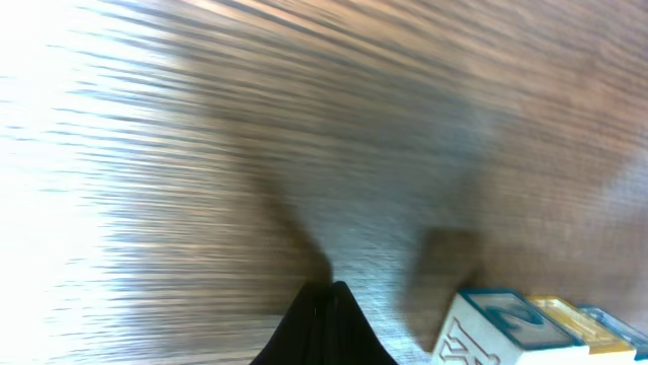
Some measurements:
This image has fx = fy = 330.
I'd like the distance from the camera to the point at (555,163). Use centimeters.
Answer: 11.1 centimeters
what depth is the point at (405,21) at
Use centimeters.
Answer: 7.9 centimeters
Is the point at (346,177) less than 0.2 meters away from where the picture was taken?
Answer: yes
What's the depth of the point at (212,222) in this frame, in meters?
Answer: 0.080 meters
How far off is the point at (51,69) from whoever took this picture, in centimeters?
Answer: 6.1 centimeters
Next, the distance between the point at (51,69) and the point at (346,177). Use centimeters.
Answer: 6.6 centimeters
